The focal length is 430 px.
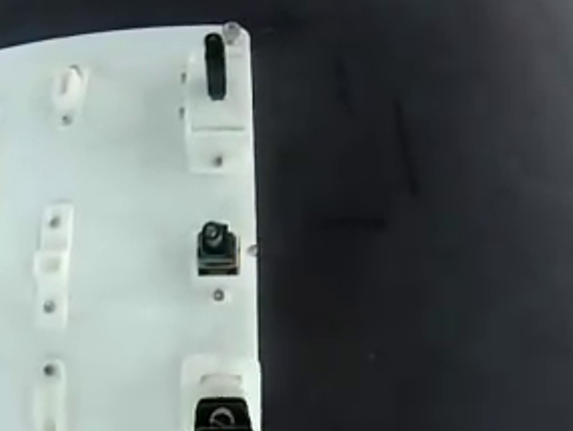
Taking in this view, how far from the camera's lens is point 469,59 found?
258 millimetres

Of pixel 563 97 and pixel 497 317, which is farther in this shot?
pixel 563 97

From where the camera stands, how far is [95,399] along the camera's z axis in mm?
162

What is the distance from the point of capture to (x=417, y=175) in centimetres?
22.5

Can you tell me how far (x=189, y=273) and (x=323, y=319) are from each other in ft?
0.218

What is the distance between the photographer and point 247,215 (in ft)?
0.637

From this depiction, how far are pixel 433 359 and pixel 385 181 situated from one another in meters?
0.096

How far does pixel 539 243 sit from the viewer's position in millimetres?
229

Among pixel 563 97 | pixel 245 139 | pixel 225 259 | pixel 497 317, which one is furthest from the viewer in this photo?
pixel 563 97

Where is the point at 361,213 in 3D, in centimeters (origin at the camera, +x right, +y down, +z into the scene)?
(3.8, -0.2, 21.4)

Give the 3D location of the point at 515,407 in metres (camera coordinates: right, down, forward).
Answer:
(0.135, 0.102, 0.199)

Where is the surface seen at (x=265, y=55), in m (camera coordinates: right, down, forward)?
(-0.010, -0.093, 0.232)

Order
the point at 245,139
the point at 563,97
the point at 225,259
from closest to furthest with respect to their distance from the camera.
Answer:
the point at 225,259 < the point at 245,139 < the point at 563,97

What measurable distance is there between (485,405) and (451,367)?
0.033 meters

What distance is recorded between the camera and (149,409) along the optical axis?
0.165 metres

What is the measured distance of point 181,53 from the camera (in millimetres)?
216

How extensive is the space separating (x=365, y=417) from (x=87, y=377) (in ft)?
0.438

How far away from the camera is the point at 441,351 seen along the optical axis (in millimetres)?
201

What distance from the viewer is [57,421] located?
155 mm

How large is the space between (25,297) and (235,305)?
0.101 m

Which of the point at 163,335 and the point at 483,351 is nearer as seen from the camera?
the point at 163,335

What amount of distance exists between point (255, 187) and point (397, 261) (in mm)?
80

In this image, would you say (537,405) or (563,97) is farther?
(563,97)
